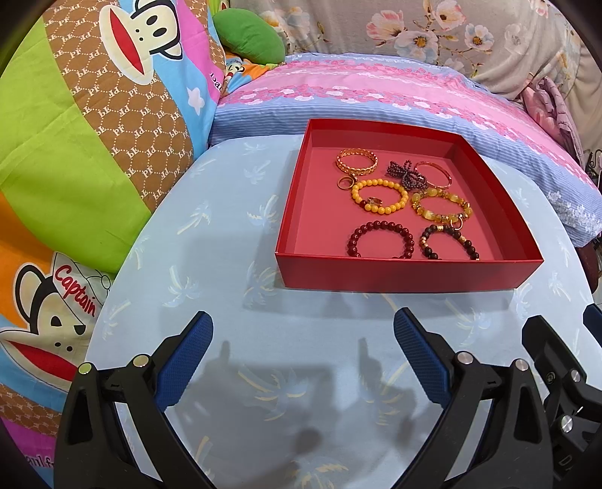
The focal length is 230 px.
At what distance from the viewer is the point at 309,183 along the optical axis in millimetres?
276

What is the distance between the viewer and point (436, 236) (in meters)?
0.21

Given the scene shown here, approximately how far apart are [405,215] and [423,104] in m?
0.35

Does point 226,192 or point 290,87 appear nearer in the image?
point 226,192

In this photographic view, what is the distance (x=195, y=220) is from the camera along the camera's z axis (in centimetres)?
25.5

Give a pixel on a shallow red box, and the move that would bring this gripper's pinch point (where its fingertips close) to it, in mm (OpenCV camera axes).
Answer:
(406, 274), offset (75, -14, 21)

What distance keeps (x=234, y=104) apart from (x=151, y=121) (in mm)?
223

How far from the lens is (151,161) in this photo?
0.868 feet

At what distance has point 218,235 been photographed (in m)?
0.24

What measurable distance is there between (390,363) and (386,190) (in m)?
0.20

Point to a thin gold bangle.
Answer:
(435, 175)

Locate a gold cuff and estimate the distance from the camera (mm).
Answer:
[357, 161], 301 mm

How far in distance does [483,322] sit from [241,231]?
25.5 centimetres

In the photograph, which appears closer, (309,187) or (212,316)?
(212,316)

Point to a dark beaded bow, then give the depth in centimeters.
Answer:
(408,173), 26.5 centimeters

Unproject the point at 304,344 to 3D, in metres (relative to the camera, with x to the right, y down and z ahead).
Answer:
(0.003, 0.075, 0.162)

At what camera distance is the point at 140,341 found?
0.16 m

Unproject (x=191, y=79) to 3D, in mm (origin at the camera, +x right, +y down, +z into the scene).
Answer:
(-207, -311, 319)

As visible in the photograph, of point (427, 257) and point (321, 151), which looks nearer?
point (427, 257)

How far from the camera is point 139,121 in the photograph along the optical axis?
0.755ft

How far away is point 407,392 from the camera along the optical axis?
0.425 ft
